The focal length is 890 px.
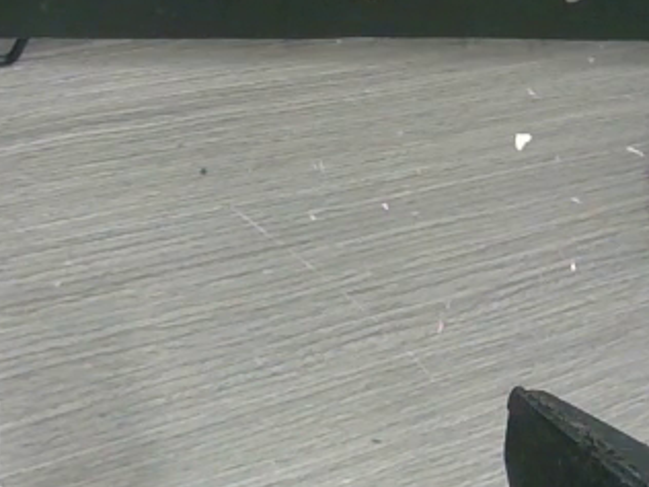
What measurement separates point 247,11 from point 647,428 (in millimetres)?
250

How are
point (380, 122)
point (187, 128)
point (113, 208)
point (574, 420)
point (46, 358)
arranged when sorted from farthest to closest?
1. point (380, 122)
2. point (187, 128)
3. point (113, 208)
4. point (46, 358)
5. point (574, 420)

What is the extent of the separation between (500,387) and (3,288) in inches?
8.10

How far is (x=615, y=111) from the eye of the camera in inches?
17.78

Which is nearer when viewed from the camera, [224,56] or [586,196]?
[224,56]

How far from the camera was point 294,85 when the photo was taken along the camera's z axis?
38.6cm

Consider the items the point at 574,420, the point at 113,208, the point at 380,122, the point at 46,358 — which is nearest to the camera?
the point at 574,420

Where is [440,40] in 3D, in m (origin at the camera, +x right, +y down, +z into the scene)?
(0.053, -0.094, 0.424)

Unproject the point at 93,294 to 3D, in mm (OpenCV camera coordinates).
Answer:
(-86, 19, 324)

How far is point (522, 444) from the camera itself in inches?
5.60

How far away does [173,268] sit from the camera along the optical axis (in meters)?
0.34

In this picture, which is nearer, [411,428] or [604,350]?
[411,428]

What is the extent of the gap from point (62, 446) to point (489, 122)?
0.790ft

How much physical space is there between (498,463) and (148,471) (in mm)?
145

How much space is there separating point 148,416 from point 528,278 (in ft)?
0.59

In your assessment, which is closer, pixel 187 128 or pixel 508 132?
pixel 187 128

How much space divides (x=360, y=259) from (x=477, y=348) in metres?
0.06

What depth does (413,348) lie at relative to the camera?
36.8 cm

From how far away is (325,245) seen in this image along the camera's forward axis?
368mm

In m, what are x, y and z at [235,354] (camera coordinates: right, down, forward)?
(-0.035, 0.043, 0.338)

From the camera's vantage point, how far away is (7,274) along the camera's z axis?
12.38 inches

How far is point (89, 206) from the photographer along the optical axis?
33.5cm

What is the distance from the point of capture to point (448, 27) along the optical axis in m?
0.39
